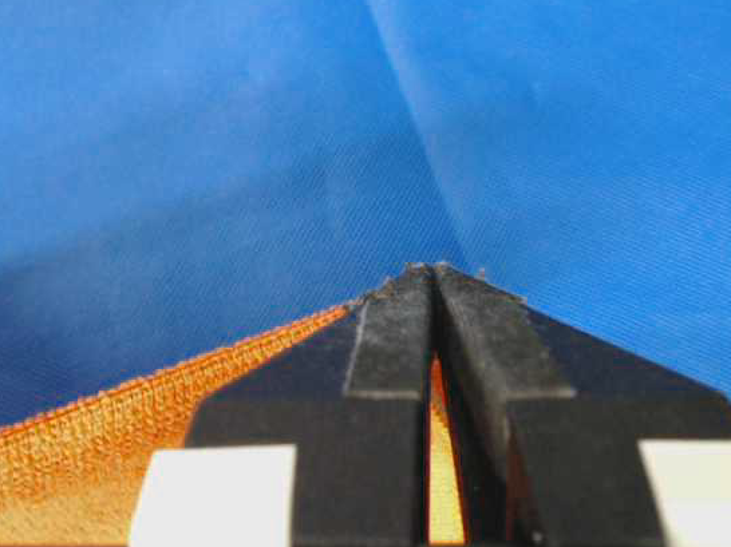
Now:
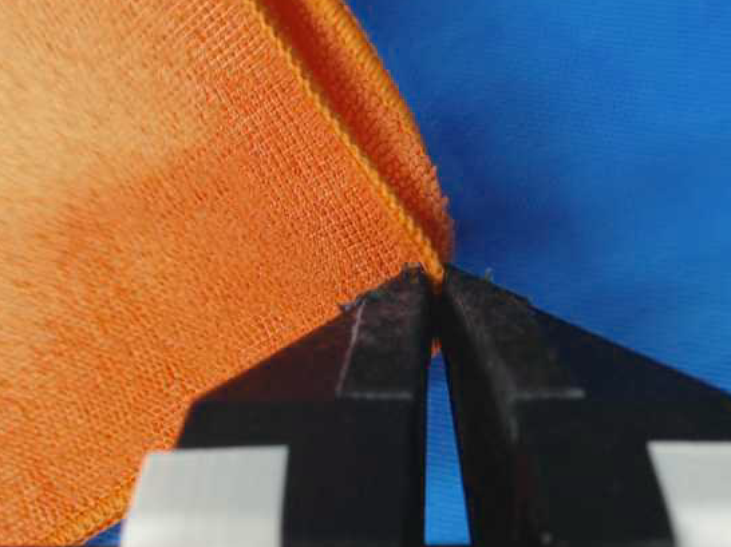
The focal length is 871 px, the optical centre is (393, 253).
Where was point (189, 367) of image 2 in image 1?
out of view
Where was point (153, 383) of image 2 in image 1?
out of view
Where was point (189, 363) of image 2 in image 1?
out of view
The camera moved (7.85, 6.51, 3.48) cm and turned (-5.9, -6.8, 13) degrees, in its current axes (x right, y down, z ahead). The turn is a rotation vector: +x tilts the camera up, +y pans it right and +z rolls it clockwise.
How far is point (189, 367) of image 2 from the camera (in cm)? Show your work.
Same point in image 1: out of view, so can't triangulate
Estimated depth ~ 18.2 cm
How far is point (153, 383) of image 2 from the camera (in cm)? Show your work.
Same point in image 1: out of view, so can't triangulate
Estimated depth ~ 18.3 cm
